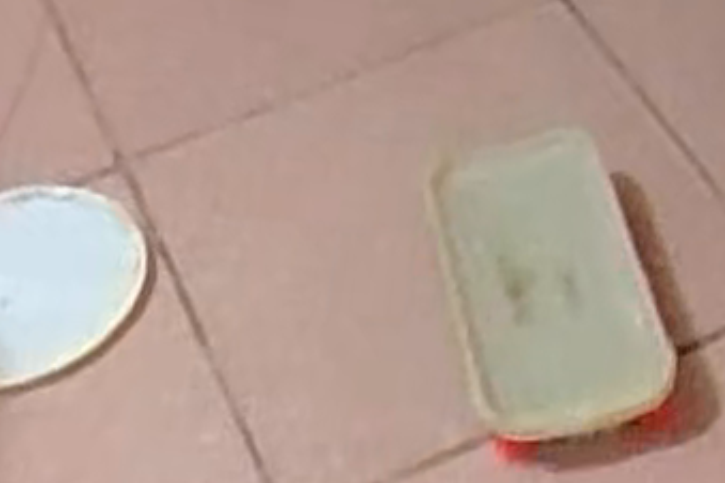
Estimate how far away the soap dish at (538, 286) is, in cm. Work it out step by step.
Edge pixels: (510, 140), (589, 435)
Real span ≈ 11.1 cm
Span in pixels = sqrt((589 - 510)^2 + (435 - 140)^2) = 305 px
Focal length ≈ 1640 px
Depth = focal length * real span / span in pixels = 1640 * 11.1 / 305 = 59.7 cm
